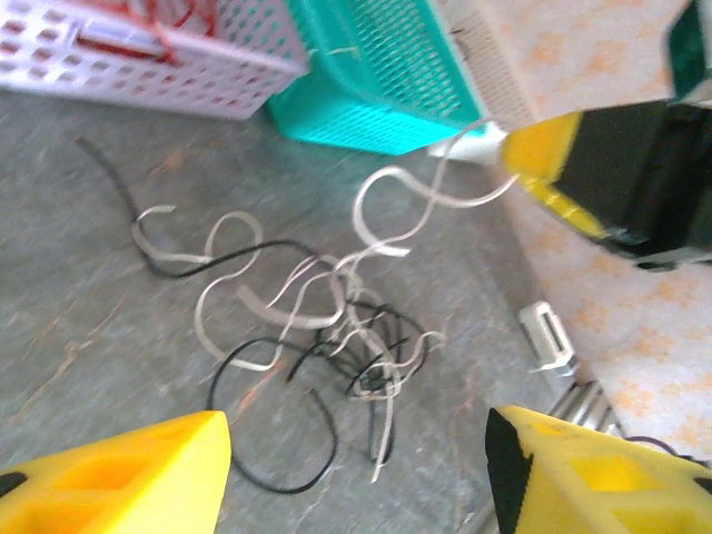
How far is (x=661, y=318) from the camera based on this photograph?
0.657m

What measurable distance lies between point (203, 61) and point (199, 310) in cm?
16.3

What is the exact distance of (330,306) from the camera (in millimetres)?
371

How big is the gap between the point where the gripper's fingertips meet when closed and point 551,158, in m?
0.162

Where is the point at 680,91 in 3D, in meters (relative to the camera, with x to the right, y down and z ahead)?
(0.169, -0.090, 0.222)

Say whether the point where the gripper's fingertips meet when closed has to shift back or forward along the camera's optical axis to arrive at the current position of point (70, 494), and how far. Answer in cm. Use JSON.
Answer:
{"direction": "back", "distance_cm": 3.2}

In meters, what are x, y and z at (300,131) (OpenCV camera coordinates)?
(-0.046, -0.125, 0.401)

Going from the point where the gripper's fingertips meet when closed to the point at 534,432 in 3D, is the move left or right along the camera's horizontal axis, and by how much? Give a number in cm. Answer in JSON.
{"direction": "right", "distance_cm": 3.1}

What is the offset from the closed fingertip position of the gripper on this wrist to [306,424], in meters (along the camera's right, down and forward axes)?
(-0.033, 0.076, 0.217)

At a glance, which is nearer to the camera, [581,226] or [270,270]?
[581,226]

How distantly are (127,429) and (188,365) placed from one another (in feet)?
0.161

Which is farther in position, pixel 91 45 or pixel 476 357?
pixel 476 357

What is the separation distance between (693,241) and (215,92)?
0.307 meters

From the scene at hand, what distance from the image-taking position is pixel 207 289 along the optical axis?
0.974 feet

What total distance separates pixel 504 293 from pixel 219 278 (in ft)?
1.411

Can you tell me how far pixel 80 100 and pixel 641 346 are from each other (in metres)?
0.782

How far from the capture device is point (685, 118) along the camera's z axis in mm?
186

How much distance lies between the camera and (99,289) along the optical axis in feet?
0.820

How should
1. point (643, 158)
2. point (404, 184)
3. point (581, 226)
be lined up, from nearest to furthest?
point (643, 158)
point (581, 226)
point (404, 184)

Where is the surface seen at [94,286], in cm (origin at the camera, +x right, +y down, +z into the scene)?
(-14.7, 1.1, 24.9)

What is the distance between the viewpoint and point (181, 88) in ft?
1.011

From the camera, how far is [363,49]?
0.572 metres

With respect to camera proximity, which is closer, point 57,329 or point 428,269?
point 57,329

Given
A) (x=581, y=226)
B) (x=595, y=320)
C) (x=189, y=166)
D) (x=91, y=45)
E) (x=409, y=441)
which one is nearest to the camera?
(x=581, y=226)

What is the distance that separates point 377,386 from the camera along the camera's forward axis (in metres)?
0.369

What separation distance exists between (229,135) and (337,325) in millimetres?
184

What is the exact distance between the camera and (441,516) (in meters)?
0.364
